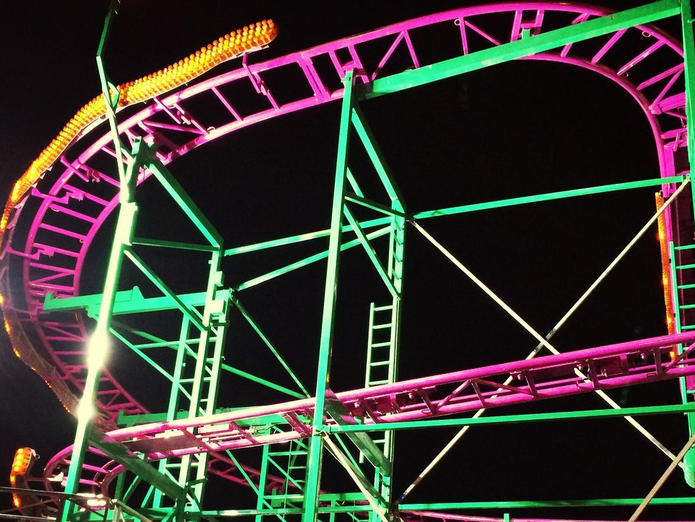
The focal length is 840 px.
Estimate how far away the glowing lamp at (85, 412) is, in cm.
1105.5
